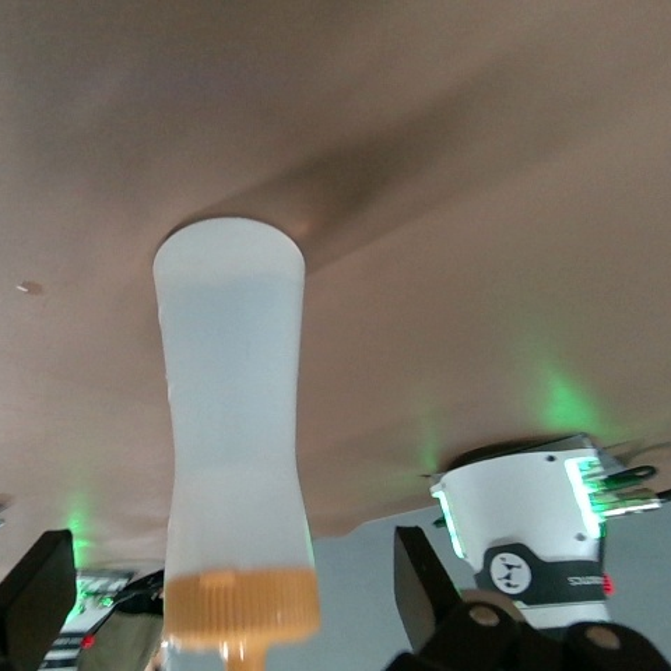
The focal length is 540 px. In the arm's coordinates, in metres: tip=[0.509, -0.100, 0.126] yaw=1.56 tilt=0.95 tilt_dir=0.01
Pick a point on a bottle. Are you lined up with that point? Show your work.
Bottle: at (234, 434)
Spot straight below the gripper: (230, 218)
Offset right in the picture ≈ -0.001 m
Offset up in the picture ≈ -0.015 m
Picture right, in the arm's axes = (cos(yaw), sin(yaw)) = (cos(1.56), sin(1.56)) = (0.011, 1.000)
Picture up, in the arm's axes = (-sin(yaw), cos(yaw)) = (-1.000, 0.011)
Move = offset right * picture right + offset up * picture up = -0.001 * (0.011, 1.000) + (-0.015) * (-1.000, 0.011) = (0.015, -0.001) m
New position = tip + move = (0.509, -0.100) + (0.015, -0.001) = (0.524, -0.101) m
Length of the move = sqrt(0.015^2 + (-0.001)^2) = 0.015 m
Lined up (within 0.02 m)? 0.015 < 0.02, so yes
